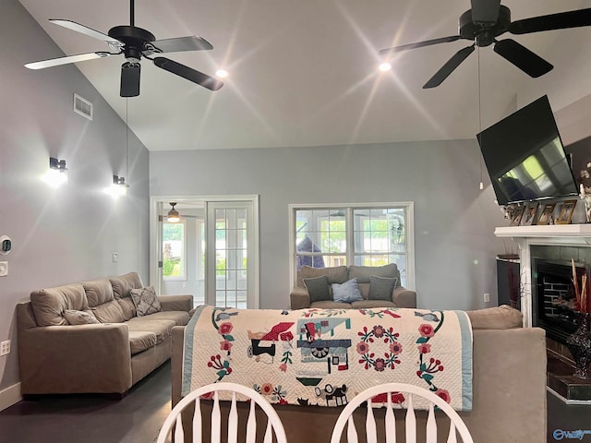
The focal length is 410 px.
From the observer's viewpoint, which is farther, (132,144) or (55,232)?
(132,144)

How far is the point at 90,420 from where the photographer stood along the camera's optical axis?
317 cm

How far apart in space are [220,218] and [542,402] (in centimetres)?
513

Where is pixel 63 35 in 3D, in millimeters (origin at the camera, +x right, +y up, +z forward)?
(-2306, 1847, 4090)

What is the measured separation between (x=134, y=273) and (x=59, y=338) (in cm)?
193

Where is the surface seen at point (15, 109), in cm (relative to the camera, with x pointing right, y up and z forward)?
(-249, 100, 366)

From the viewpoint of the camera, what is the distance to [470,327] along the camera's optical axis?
217 cm

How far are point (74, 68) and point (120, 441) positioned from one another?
3.81 meters

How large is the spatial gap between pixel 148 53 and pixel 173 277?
22.0ft

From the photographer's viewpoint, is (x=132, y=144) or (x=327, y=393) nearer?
(x=327, y=393)

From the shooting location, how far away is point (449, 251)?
19.8 feet

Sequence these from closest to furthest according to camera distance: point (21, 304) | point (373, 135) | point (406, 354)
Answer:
1. point (406, 354)
2. point (21, 304)
3. point (373, 135)

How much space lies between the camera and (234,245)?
650 centimetres

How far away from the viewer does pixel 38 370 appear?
3.59m

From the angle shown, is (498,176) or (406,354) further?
(498,176)

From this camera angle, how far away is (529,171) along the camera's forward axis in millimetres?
4078

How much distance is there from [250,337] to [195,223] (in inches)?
273

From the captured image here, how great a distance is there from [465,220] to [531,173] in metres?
2.00

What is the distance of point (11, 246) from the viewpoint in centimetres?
358

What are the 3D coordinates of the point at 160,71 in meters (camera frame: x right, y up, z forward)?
(-1.52, 1.69, 4.63)

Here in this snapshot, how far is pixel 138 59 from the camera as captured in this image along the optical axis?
275 cm

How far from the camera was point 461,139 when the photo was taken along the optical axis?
238 inches

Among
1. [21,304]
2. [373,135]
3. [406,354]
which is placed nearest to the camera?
[406,354]
